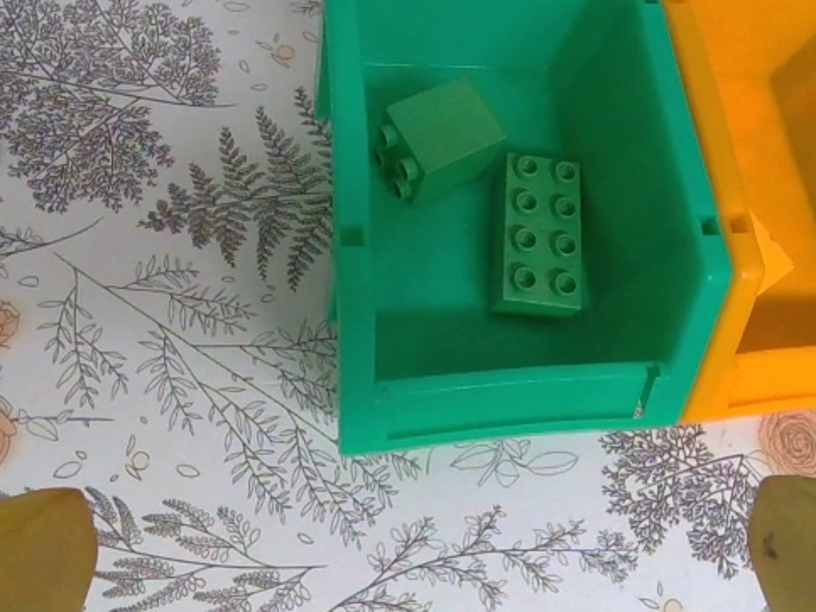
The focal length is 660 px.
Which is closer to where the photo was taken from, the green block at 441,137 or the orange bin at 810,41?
the green block
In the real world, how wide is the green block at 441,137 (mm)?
about 49 mm
